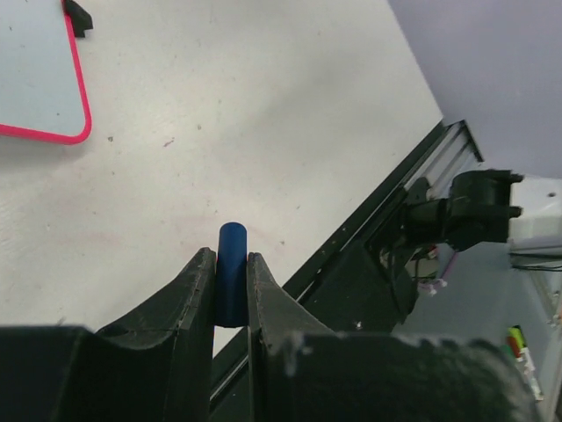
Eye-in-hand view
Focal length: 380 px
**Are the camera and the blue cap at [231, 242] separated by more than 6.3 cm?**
Yes.

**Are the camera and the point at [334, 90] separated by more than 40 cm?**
Yes.

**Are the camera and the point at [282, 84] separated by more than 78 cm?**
No.

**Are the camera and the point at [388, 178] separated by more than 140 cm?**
No.

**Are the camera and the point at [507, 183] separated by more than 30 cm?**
Yes.

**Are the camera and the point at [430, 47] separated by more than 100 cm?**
No.

